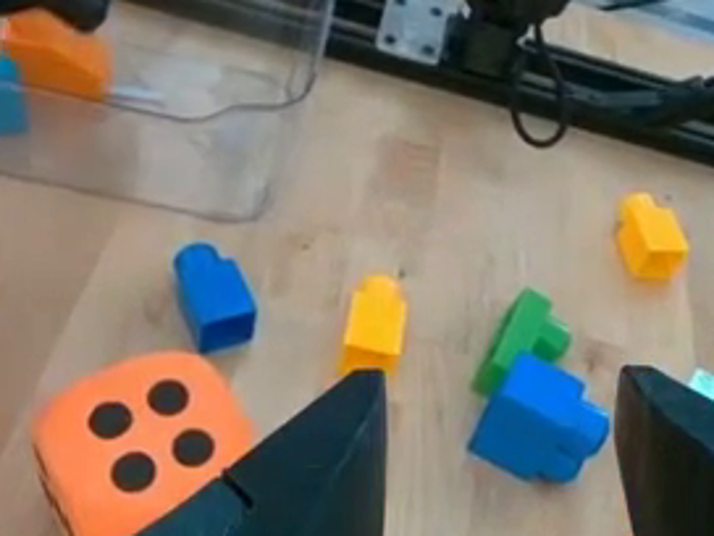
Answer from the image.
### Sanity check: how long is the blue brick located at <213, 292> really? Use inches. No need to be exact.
Roughly 2 inches

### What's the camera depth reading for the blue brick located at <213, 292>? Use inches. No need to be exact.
Roughly 18 inches

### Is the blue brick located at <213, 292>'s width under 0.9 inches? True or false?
False

